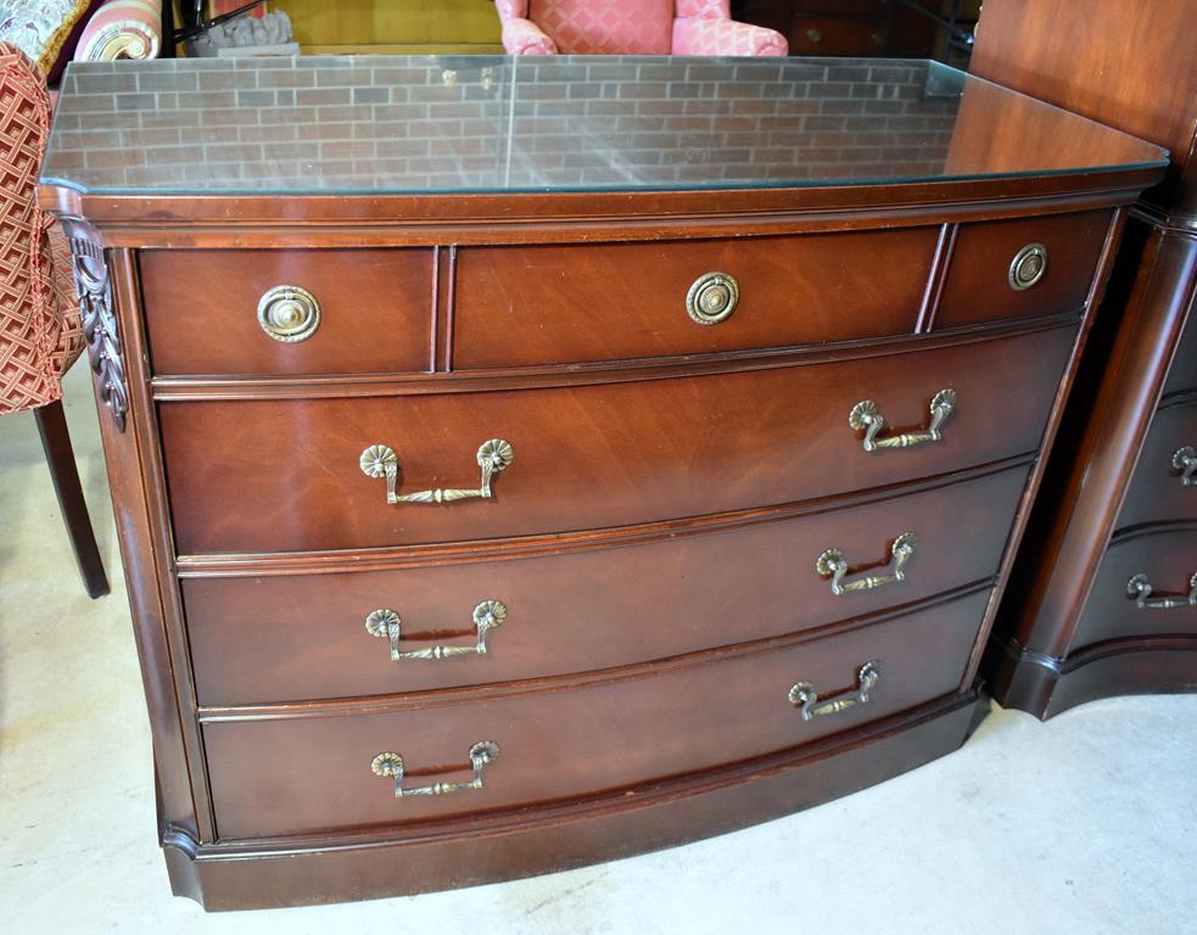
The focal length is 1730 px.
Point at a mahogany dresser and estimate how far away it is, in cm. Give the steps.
Position in the image: (563, 441)
Endpoints: (128, 552), (1091, 304)
Apparent size = √((1091 - 128)² + (552 - 304)²) = 994 px
Physical size ≈ 109.9 cm
Distance from the camera = focal length × physical size / apparent size = 1730 × 109.9 / 994 = 191.3 cm
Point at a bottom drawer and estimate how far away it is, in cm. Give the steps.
Position in the image: (575, 728)
Endpoints: (216, 795), (965, 655)
Apparent size = √((965 - 216)² + (795 - 655)²) = 762 px
Physical size ≈ 91.0 cm
Distance from the camera = focal length × physical size / apparent size = 1730 × 91.0 / 762 = 206.6 cm
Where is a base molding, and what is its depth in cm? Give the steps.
Position in the image: (564, 822)
Endpoints: (180, 895), (984, 712)
Apparent size = √((984 - 180)² + (895 - 712)²) = 825 px
Physical size ≈ 101.6 cm
Distance from the camera = focal length × physical size / apparent size = 1730 × 101.6 / 825 = 213.1 cm
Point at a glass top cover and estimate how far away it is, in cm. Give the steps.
Position in the image: (546, 124)
Endpoints: (60, 124), (1159, 150)
Apparent size = √((1159 - 60)² + (150 - 124)²) = 1099 px
Physical size ≈ 123.9 cm
Distance from the camera = focal length × physical size / apparent size = 1730 × 123.9 / 1099 = 195.0 cm
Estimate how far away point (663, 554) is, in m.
1.97
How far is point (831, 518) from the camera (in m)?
2.04
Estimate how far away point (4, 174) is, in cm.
207.7
